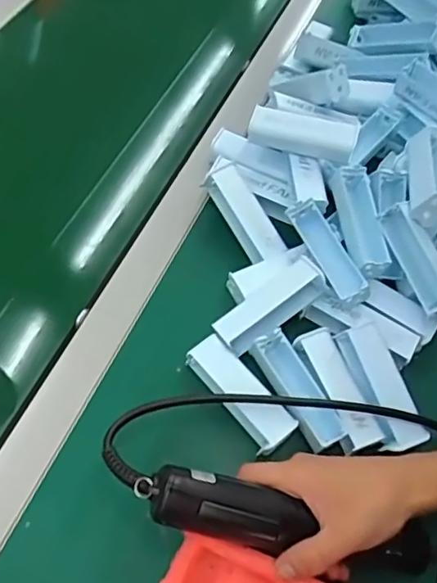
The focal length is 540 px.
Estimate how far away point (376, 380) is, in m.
0.417
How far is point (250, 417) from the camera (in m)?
0.428
